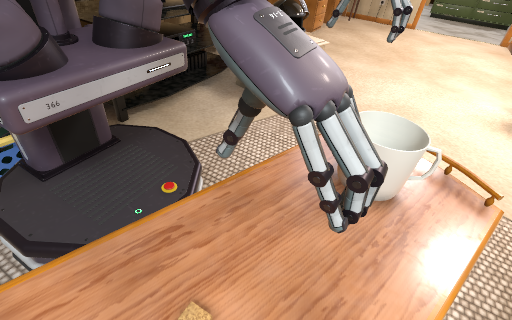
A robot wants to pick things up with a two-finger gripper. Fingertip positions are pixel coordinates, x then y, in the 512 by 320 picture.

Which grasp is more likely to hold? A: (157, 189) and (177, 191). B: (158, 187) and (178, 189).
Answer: B

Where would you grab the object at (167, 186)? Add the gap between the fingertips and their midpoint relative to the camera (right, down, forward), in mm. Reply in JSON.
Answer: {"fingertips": [[157, 186], [180, 188]], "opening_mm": 71, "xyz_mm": [-272, 86, 865]}

